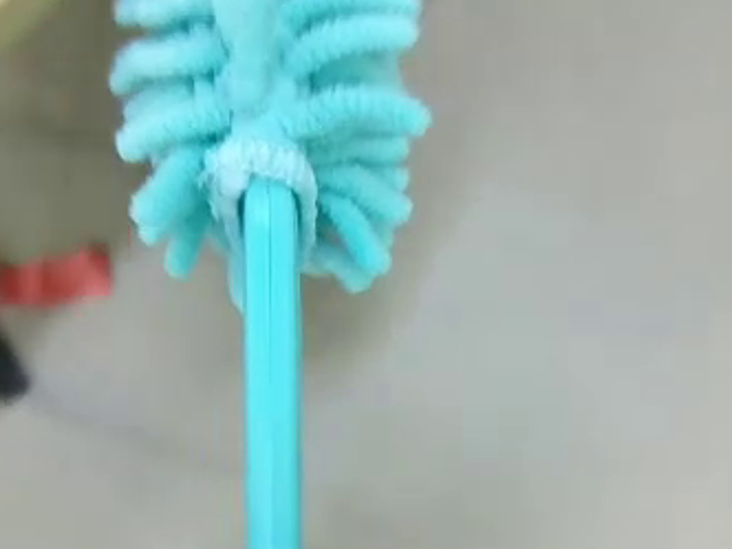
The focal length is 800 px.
### Checking: how far is point <658, 137> from my camera right now?
It's 30.5 centimetres away.

### Checking: how far is point <532, 347> from my camera right now?
It's 28.8 centimetres away.

### Checking: how far is point <206, 466> from my camera right now?
It's 28.4 centimetres away.

### Checking: how far is point <395, 100> from my camera right now?
It's 14.4 centimetres away.

### Checking: how far is point <73, 135> from my camera right now?
It's 32.1 centimetres away.

### Checking: how far is point <587, 184> from my camera right now?
It's 30.2 centimetres away.

### What is the distance between the camera and point <56, 422>?
29.2 centimetres or so.

